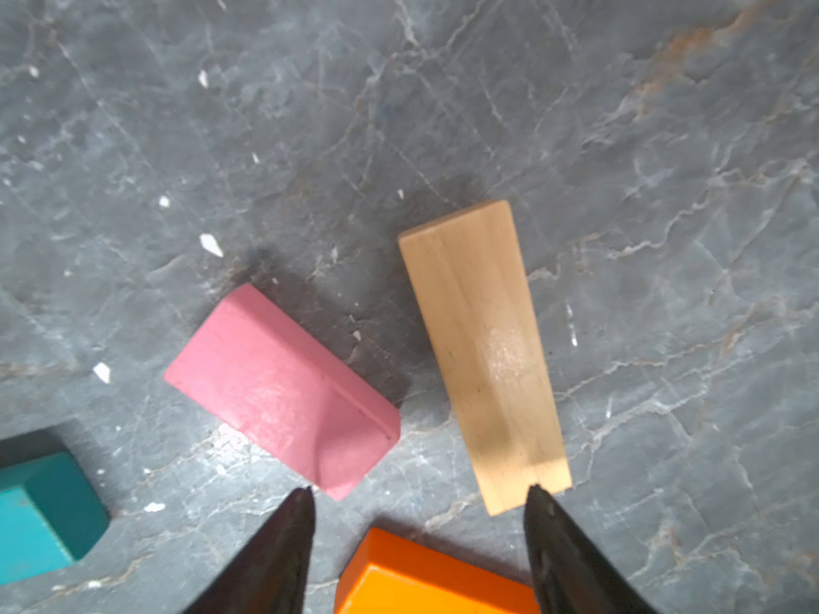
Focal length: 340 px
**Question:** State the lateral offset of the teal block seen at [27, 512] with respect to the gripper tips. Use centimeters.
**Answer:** left by 11.4 cm

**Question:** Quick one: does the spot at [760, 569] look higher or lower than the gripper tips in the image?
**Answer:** lower

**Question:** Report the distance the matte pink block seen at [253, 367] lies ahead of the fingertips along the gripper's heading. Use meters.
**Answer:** ~0.013 m

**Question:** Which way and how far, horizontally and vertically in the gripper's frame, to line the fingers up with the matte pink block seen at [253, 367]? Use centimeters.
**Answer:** left by 4.8 cm, then up by 3.3 cm

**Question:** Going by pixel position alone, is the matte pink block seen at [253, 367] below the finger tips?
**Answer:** no

